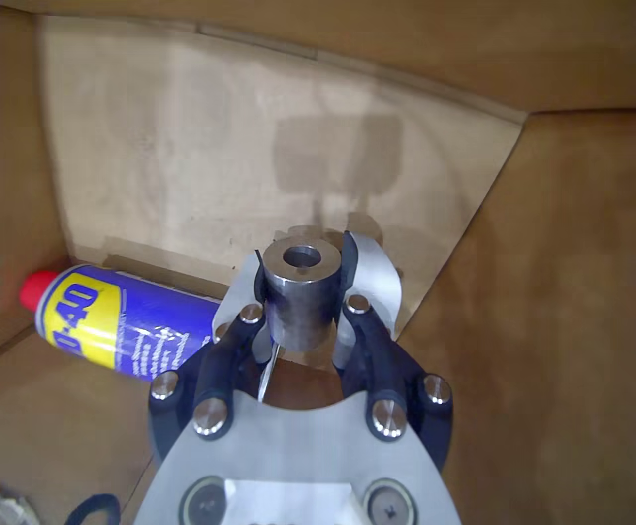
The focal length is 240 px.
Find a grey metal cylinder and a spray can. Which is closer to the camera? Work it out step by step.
Grey metal cylinder: pixel (296, 292), depth ≈ 10.3 cm
Spray can: pixel (131, 325), depth ≈ 14.0 cm
Compare the depths: 10.3 < 14.0
Closer to the camera: grey metal cylinder
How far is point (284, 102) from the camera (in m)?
0.12
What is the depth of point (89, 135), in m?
0.15
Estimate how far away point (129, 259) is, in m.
0.19
